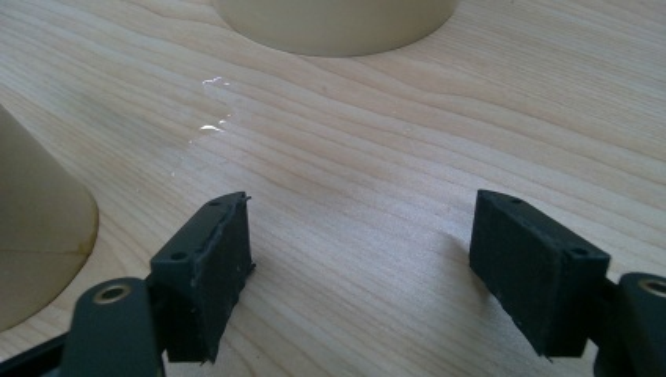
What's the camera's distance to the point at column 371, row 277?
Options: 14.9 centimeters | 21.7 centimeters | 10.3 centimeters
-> 10.3 centimeters
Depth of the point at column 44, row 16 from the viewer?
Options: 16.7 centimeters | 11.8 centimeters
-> 16.7 centimeters
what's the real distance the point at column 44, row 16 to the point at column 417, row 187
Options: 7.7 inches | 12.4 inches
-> 7.7 inches
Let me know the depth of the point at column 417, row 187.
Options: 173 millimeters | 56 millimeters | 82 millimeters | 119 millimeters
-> 119 millimeters
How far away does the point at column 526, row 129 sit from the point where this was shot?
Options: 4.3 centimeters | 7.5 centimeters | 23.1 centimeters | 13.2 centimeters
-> 13.2 centimeters
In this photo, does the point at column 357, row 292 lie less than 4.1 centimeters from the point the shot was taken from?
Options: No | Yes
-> No
